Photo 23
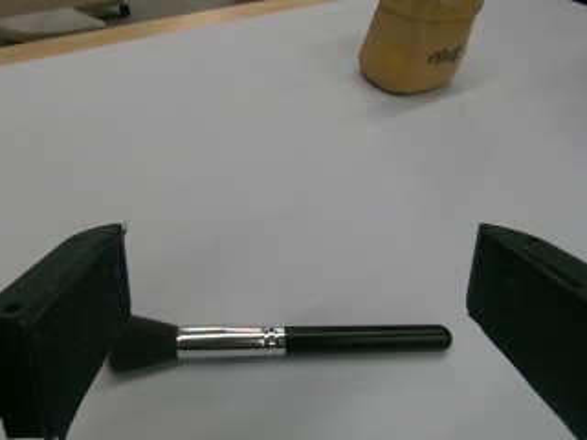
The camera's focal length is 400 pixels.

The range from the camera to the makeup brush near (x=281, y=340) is 6.7 inches.
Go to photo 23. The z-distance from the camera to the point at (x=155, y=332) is 6.5 inches.
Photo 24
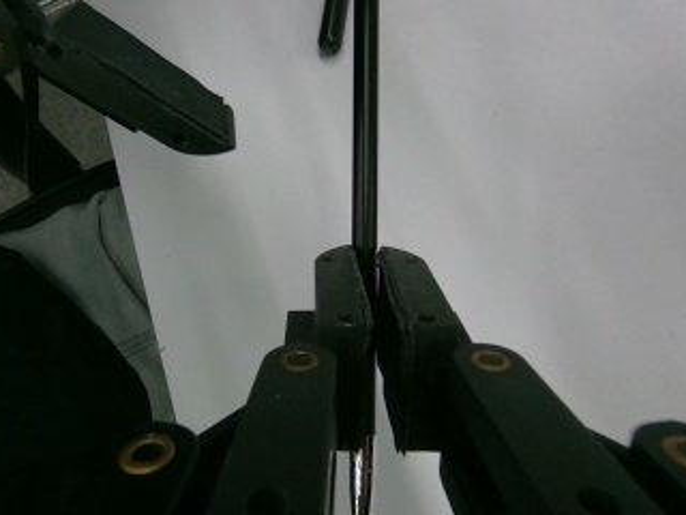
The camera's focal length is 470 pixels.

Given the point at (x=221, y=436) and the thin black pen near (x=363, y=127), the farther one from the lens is the thin black pen near (x=363, y=127).
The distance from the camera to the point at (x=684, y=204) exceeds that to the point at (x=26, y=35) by 4.0 inches.
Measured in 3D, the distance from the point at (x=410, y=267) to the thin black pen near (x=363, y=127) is 1.1 inches.
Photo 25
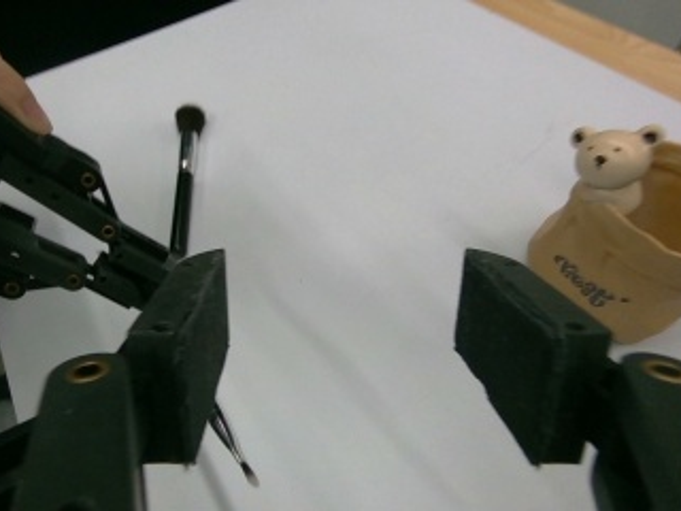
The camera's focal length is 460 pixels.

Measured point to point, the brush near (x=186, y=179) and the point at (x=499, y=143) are 9.2 inches apart.
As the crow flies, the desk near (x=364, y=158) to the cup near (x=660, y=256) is 7.9 inches.
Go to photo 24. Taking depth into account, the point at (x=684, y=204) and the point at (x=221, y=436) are 7.9 inches apart.
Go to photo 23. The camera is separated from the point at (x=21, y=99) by 11.7 inches.
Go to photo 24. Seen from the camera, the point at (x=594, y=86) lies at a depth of 8.0 inches.
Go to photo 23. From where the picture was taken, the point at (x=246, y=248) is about 8.5 inches away.
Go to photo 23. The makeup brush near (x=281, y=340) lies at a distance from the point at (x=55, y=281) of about 4.8 inches.
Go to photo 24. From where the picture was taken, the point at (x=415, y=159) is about 8.2 inches away.
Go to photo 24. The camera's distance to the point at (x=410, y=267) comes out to 3.7 inches.
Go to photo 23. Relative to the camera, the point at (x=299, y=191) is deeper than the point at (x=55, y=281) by 7.4 inches.
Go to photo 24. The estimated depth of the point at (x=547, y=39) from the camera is 8.4 inches.
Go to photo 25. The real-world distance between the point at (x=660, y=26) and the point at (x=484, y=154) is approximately 51.7 inches.
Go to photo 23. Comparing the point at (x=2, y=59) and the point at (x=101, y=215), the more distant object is the point at (x=2, y=59).
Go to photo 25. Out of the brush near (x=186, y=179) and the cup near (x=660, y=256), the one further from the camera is the brush.
